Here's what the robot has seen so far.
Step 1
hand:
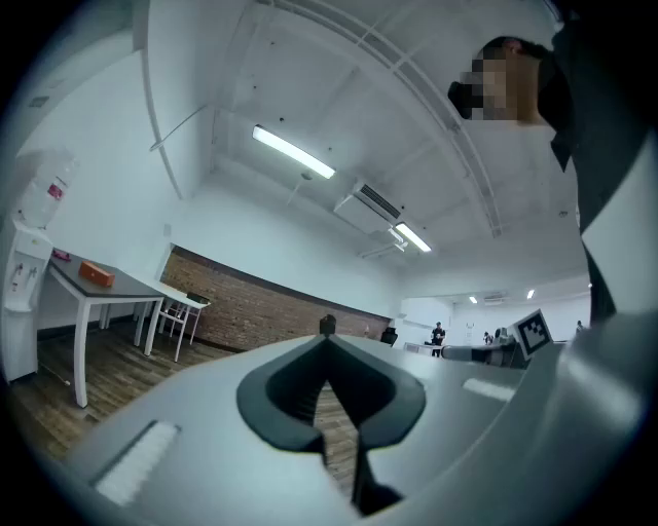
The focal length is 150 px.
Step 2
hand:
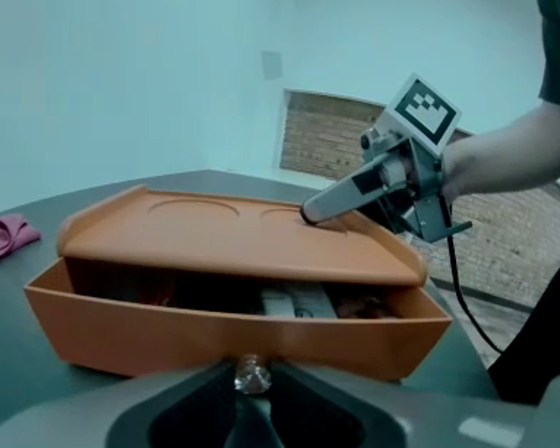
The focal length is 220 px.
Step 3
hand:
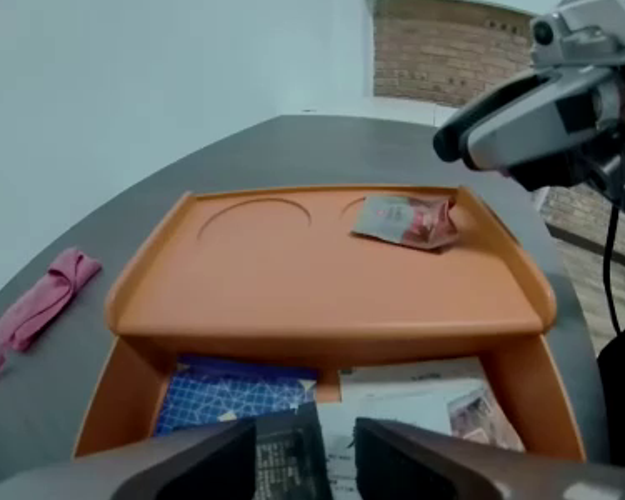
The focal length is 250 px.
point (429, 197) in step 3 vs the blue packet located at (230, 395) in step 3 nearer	the blue packet located at (230, 395) in step 3
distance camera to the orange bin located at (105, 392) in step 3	0.09 metres
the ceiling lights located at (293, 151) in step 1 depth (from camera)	1.59 metres
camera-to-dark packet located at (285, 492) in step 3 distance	0.08 metres
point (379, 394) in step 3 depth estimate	0.13 metres
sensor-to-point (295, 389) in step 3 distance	0.14 metres
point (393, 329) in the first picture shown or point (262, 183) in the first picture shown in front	point (262, 183) in the first picture shown
